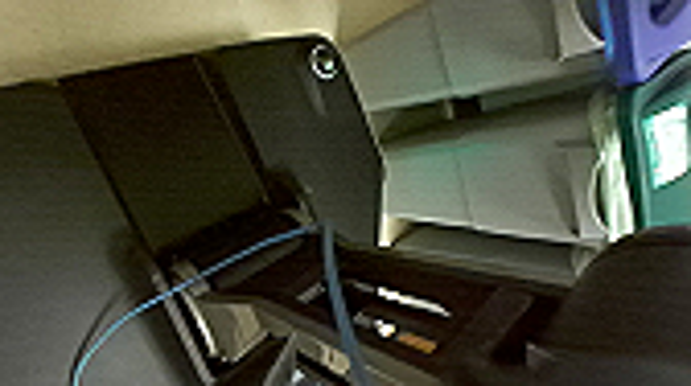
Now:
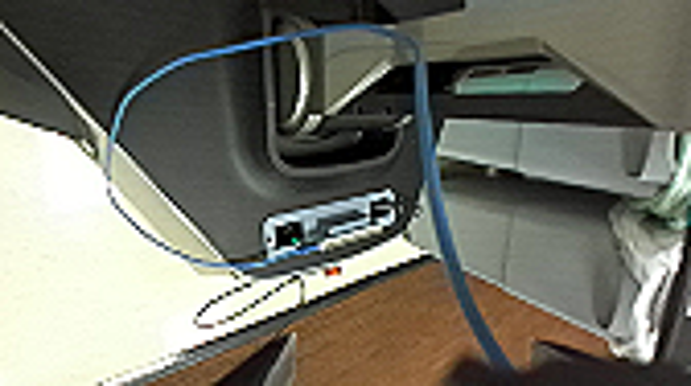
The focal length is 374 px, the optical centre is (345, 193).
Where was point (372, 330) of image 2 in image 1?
out of view
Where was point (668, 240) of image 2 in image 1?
hidden
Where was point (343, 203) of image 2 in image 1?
hidden
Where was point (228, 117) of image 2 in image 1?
[158, 362]
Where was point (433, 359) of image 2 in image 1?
out of view
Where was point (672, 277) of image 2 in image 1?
hidden
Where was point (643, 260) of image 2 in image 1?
hidden
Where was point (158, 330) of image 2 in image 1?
out of view
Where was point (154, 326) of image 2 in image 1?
out of view
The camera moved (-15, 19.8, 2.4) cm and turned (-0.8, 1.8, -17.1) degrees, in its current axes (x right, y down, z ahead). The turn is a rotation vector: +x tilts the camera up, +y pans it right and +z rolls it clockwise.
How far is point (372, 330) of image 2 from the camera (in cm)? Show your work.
Match in image 1: out of view, so can't triangulate
Estimated depth ≈ 110.2 cm
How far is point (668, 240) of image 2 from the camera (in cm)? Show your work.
Match in image 1: hidden, so can't triangulate
Estimated depth ≈ 63.1 cm
